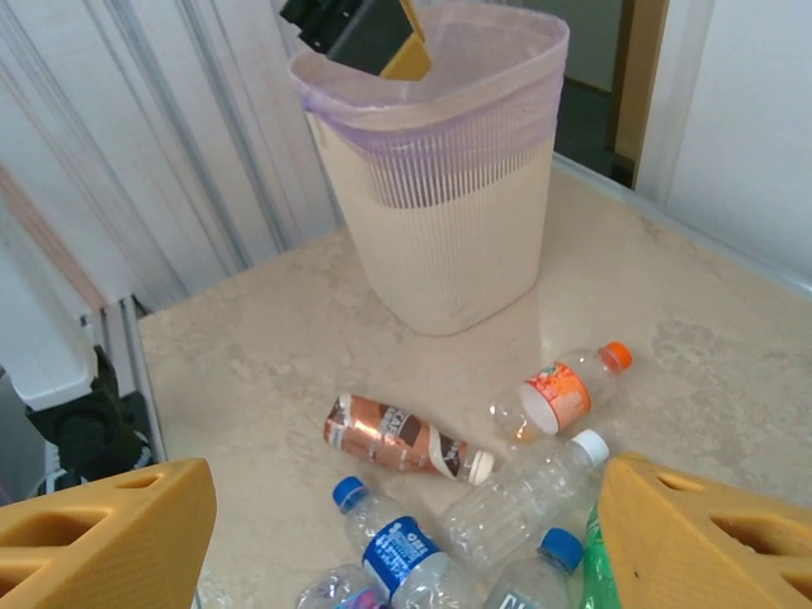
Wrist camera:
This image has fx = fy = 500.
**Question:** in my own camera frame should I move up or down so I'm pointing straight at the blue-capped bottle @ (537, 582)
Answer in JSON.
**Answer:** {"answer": "down"}

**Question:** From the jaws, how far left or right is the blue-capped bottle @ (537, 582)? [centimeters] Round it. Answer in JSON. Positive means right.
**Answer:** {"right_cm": 10}

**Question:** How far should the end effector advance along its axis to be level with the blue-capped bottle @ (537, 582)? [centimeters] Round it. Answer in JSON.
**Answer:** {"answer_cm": 17}

